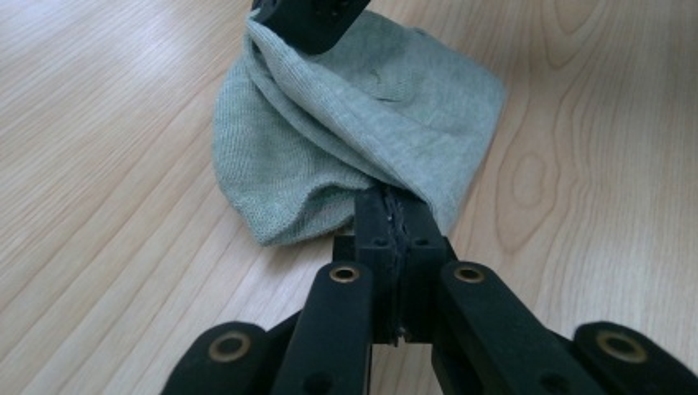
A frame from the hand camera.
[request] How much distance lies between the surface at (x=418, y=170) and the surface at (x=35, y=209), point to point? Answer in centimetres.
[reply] 12.5
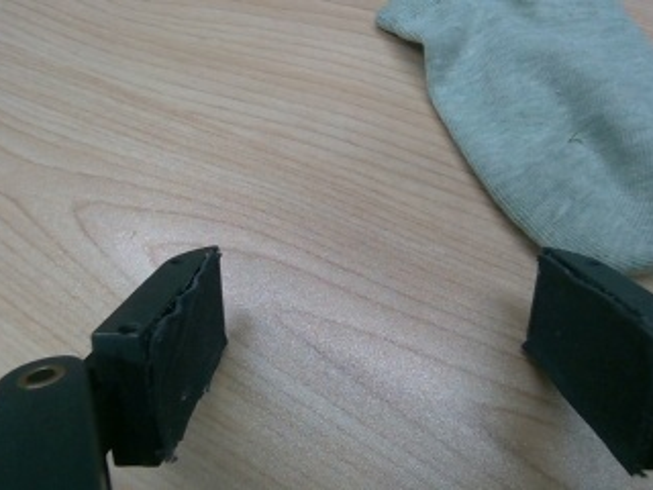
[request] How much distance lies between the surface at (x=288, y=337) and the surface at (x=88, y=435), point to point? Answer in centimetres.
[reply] 5.7
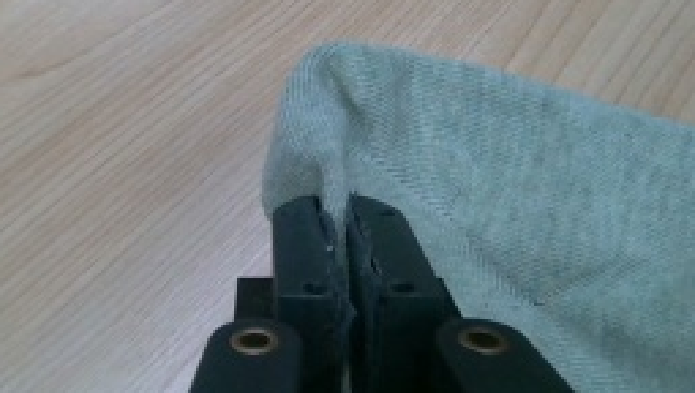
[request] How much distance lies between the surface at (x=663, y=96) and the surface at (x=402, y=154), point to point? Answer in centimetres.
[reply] 10.7
